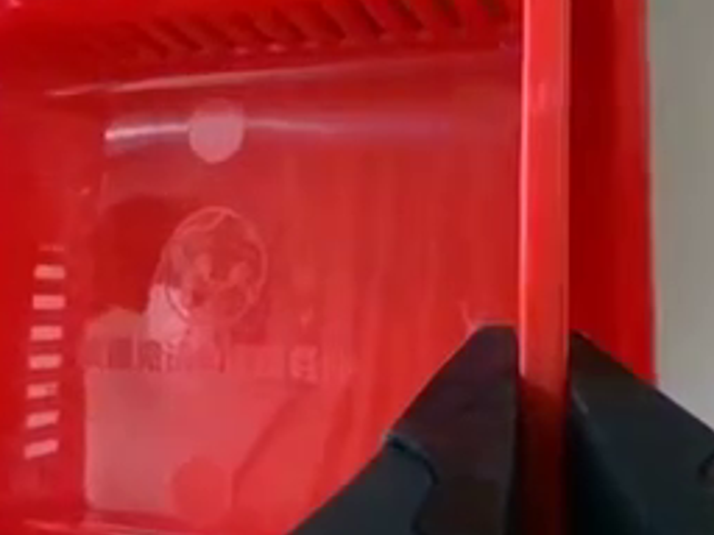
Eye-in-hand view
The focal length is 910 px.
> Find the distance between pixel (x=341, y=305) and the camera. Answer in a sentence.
Pixel (x=341, y=305) has a depth from the camera of 15.7 centimetres.
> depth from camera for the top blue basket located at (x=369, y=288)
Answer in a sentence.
I don't see any top blue basket in this image.
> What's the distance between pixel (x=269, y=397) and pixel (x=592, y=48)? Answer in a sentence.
Between pixel (x=269, y=397) and pixel (x=592, y=48), the distance is 8.3 centimetres.
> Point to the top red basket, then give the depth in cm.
(x=121, y=235), 17.8 centimetres
